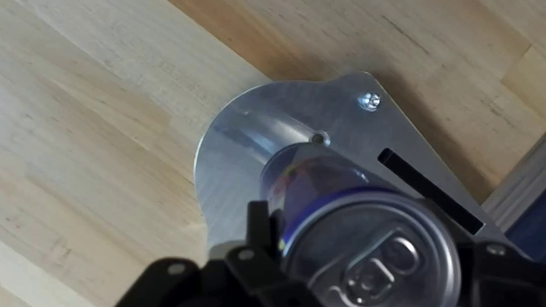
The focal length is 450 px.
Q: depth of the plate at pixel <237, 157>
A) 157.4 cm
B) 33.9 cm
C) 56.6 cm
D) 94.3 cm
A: B) 33.9 cm
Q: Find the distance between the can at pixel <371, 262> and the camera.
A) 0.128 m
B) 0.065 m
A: A) 0.128 m
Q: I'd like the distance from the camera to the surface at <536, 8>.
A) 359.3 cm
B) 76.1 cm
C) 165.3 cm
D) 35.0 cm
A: D) 35.0 cm
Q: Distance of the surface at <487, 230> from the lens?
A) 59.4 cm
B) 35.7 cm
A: B) 35.7 cm
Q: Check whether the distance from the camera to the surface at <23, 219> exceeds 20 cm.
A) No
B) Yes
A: B) Yes
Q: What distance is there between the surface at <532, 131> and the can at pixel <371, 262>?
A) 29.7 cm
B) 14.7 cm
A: A) 29.7 cm
